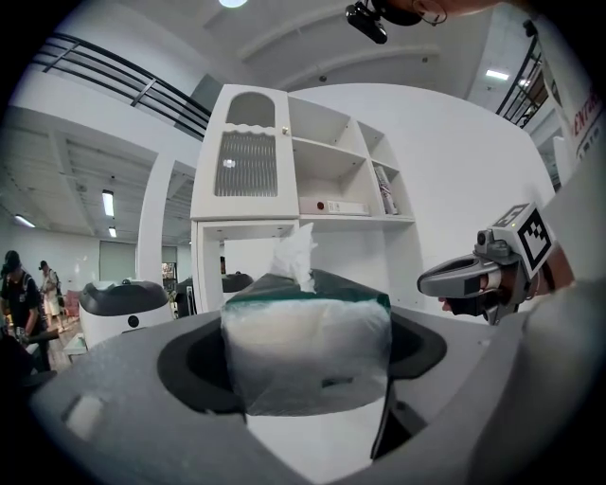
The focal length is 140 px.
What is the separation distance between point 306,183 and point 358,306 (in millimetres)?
782

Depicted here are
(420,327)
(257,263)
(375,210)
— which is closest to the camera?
(420,327)

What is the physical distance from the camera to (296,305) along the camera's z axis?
56 mm

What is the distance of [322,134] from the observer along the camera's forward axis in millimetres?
774

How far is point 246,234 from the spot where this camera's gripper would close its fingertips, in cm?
43.6

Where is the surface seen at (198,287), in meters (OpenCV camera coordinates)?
(-0.266, 0.119, 0.302)

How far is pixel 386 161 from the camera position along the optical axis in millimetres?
797

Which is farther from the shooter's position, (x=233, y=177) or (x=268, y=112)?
(x=268, y=112)

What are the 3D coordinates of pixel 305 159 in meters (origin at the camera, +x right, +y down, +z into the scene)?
(0.004, -0.370, 0.605)

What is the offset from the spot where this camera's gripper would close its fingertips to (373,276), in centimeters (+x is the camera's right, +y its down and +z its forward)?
(47.6, 20.0, 82.0)

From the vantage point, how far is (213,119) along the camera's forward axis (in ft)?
1.180

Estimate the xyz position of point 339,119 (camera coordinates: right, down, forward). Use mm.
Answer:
(204, -701, 675)

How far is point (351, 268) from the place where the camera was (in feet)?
3.256

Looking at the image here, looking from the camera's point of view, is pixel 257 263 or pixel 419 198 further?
pixel 257 263

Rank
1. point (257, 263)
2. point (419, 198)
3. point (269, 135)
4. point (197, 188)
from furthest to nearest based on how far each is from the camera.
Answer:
point (257, 263)
point (419, 198)
point (269, 135)
point (197, 188)

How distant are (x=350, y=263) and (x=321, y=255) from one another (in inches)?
8.93

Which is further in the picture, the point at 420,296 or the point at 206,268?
the point at 420,296

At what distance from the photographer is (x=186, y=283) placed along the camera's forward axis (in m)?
0.921

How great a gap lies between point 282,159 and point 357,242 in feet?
2.549

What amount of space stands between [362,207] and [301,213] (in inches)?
10.29

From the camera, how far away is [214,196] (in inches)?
13.26

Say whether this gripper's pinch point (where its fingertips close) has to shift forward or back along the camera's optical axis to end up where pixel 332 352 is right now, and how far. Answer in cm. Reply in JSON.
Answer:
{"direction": "back", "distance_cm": 5.2}

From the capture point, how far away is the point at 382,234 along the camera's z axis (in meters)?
0.896

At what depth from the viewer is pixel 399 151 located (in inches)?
30.92

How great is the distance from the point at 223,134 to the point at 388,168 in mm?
808

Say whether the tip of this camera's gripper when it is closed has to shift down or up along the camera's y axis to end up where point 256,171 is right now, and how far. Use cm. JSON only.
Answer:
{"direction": "up", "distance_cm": 26.0}

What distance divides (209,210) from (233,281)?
32.91 inches
